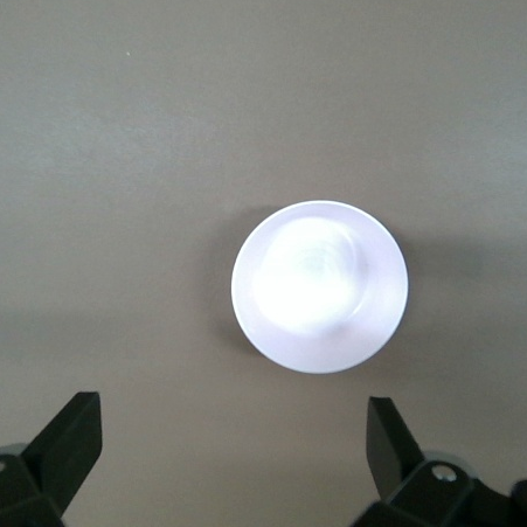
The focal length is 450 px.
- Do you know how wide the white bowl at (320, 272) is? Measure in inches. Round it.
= 5
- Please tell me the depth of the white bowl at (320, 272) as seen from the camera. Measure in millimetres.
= 349
